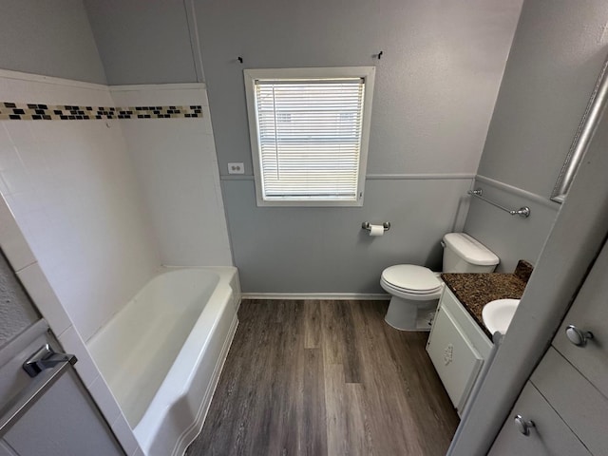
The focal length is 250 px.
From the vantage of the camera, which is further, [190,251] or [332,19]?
[190,251]

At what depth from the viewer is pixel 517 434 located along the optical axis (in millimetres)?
673

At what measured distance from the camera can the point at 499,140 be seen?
1607 mm

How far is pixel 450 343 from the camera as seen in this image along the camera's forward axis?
4.50ft

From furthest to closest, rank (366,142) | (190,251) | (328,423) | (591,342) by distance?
(190,251) → (366,142) → (328,423) → (591,342)

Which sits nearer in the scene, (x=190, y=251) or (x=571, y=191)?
(x=571, y=191)

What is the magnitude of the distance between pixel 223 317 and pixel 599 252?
1793 mm

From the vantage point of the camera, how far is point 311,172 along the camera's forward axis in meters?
1.87

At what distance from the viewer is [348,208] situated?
1.96 metres

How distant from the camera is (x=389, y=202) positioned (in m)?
1.94

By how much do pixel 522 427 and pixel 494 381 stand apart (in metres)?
0.12

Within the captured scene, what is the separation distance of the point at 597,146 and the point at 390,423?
4.96 feet

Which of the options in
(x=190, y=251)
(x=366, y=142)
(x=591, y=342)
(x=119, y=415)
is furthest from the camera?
(x=190, y=251)

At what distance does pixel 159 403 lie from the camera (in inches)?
45.0

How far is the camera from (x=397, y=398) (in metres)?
1.48

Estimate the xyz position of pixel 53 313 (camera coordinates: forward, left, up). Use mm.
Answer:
(570, 571, -194)

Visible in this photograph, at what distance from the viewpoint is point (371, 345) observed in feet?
6.01

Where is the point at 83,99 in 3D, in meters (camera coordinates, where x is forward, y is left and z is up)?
(1.46, 1.29, 0.75)

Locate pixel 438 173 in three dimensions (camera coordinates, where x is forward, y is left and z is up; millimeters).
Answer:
(1830, -984, 400)

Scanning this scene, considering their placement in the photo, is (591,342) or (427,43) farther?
(427,43)

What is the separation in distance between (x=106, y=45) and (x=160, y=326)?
1951 millimetres

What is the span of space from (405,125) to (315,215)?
891 mm

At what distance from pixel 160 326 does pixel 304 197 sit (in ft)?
4.96
